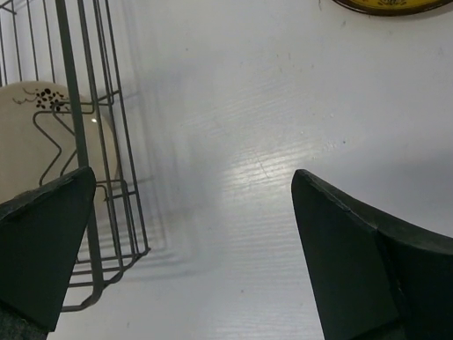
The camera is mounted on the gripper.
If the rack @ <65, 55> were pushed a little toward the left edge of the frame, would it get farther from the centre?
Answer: Yes
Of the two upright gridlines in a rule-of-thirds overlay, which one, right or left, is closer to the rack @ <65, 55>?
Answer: Left
